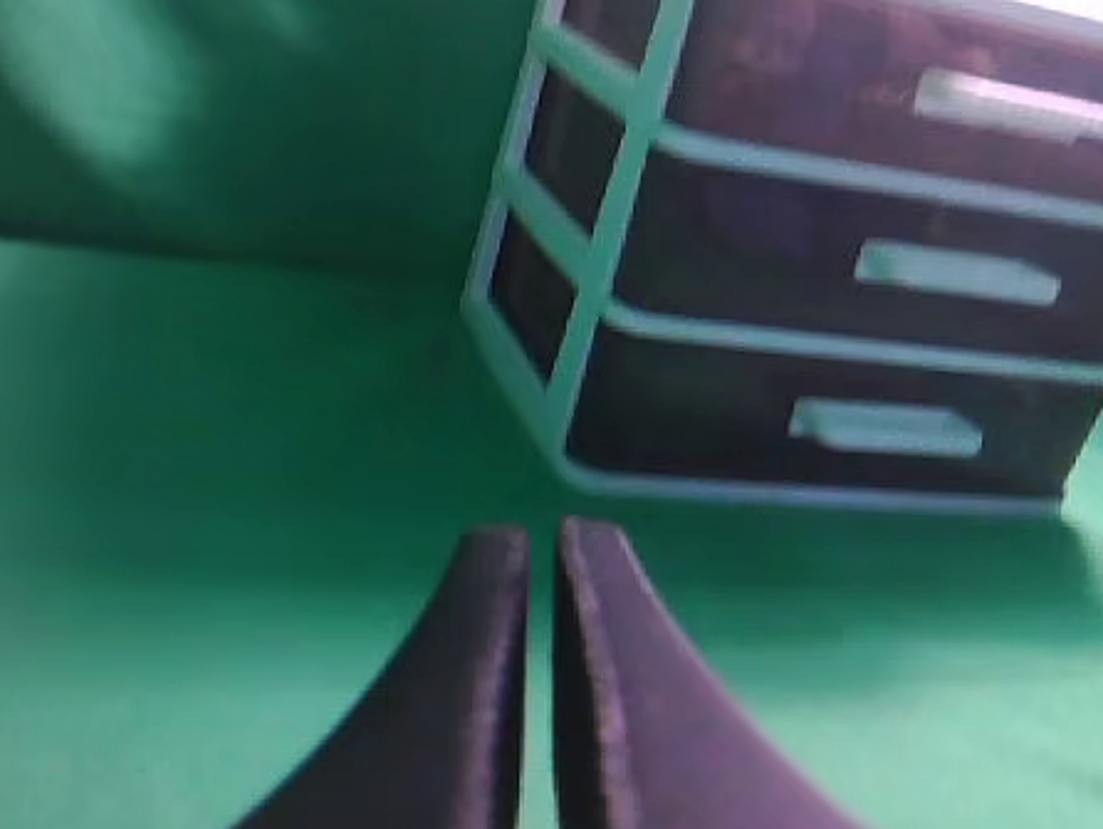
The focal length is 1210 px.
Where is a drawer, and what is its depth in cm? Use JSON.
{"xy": [800, 53], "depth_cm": 56.5}
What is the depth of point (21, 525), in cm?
48.8
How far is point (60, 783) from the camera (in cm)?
37.9
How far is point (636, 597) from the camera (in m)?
0.102
